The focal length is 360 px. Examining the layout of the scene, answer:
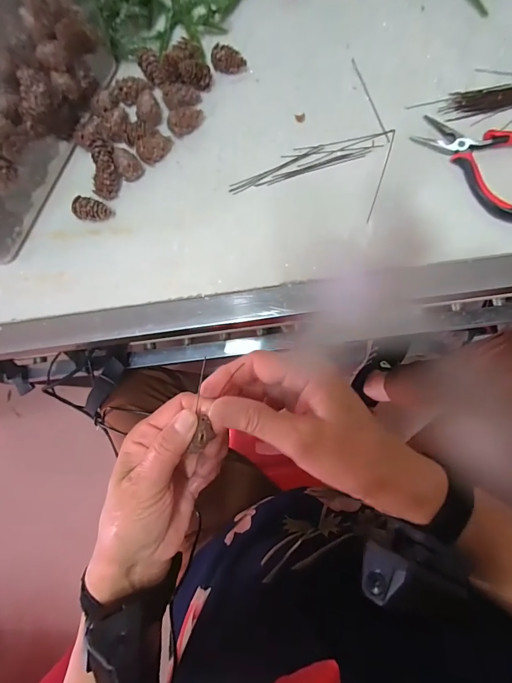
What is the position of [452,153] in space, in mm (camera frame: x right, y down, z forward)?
(183, -175, 335)

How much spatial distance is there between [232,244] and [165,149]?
0.12 metres

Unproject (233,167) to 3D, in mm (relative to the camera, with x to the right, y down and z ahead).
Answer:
(-23, -174, 360)

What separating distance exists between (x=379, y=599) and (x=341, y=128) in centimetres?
39.0

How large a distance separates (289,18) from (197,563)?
0.62m

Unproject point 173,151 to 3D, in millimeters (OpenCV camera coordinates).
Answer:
(-85, -194, 367)

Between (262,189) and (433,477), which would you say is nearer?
(433,477)

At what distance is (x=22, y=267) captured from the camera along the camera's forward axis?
36.0 cm

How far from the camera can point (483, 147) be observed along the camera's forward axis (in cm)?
33.5

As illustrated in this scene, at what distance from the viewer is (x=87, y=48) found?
0.34m

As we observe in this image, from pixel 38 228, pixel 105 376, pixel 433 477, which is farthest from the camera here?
pixel 105 376

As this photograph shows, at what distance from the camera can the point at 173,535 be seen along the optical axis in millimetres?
247

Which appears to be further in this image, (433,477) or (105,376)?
(105,376)

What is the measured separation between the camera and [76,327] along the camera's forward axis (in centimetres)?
34.6

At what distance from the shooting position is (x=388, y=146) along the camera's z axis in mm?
346

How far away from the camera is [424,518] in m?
0.21

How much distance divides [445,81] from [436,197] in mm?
126

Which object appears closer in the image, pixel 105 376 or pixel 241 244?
pixel 241 244

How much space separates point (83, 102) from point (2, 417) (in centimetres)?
111.2

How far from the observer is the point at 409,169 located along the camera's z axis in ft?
1.11

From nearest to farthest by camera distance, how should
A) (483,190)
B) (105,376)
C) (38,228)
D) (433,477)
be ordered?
(433,477), (483,190), (38,228), (105,376)

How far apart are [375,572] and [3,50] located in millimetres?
514

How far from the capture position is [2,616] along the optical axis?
1.08 metres
